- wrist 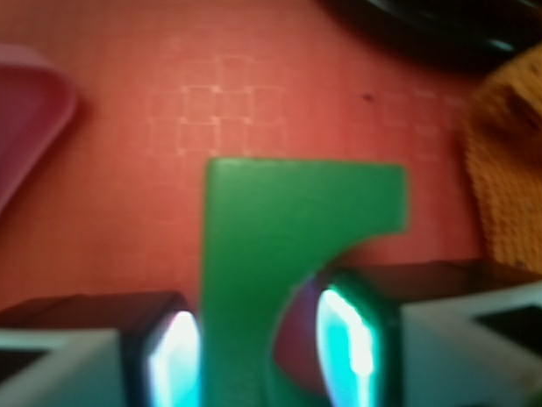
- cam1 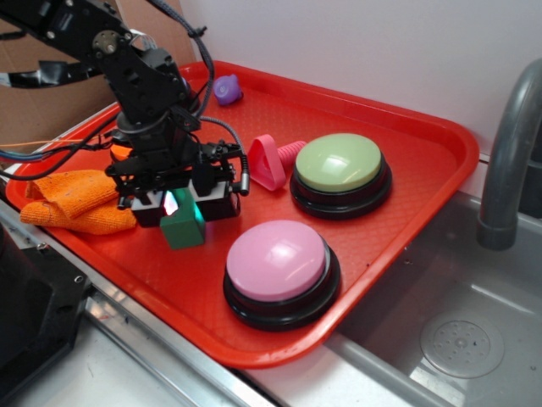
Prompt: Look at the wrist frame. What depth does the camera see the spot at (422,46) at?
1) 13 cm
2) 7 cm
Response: 2

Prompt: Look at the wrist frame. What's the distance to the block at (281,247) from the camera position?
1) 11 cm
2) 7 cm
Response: 2

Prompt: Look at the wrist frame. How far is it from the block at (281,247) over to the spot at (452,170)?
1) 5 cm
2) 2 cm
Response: 1

